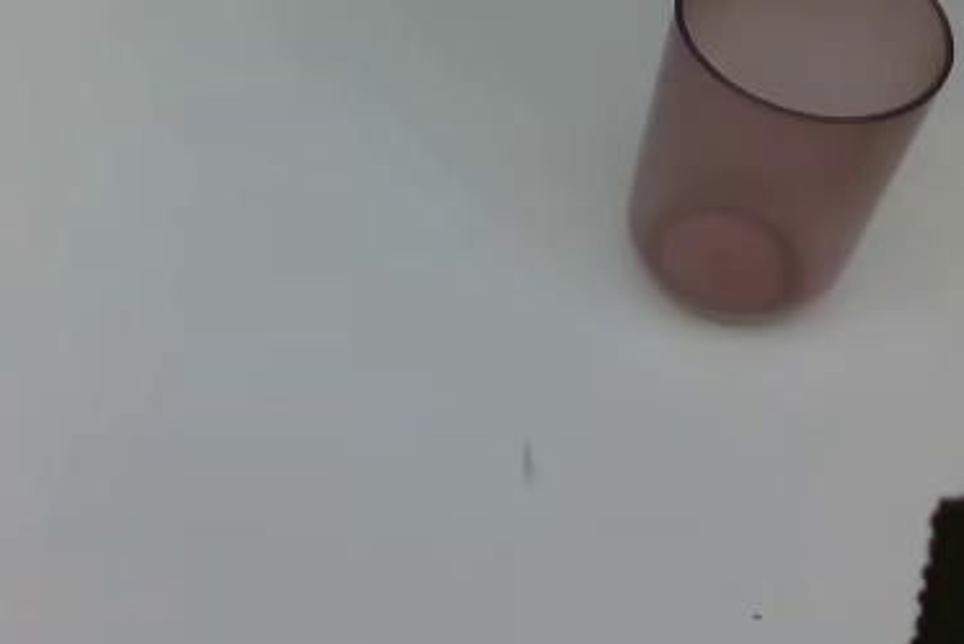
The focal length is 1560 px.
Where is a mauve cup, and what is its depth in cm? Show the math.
Location: (805, 63)
Edge pixels: (662, 65), (882, 185)
Size in pixels = √((882 - 662)² + (185 - 65)²) = 251 px
Physical size ≈ 6.3 cm
Distance from the camera = focal length · physical size / size in pixels = 1560 · 6.3 / 251 = 39.2 cm
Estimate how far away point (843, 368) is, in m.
0.439
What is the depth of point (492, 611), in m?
0.386
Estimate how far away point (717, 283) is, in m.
0.430
